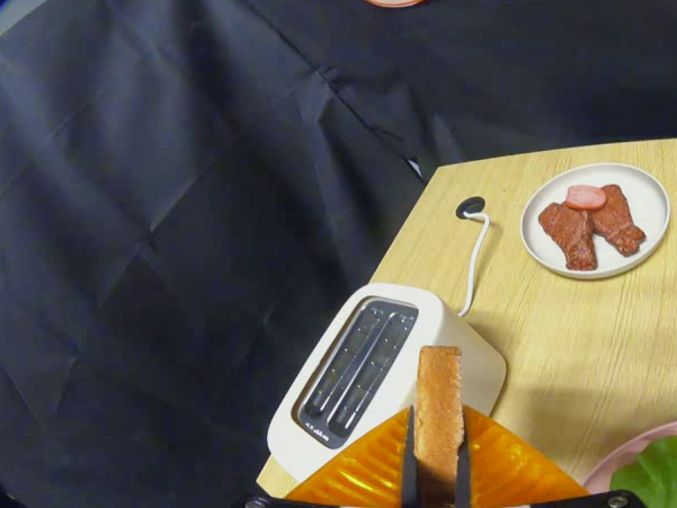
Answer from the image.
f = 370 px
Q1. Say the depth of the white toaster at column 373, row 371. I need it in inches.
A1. 11

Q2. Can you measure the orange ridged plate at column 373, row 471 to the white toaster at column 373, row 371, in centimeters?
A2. 19

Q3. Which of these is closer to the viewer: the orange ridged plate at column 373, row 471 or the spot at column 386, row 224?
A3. orange ridged plate at column 373, row 471

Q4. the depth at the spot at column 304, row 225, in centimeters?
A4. 103

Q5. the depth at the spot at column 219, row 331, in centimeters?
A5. 90

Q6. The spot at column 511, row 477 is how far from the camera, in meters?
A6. 0.08

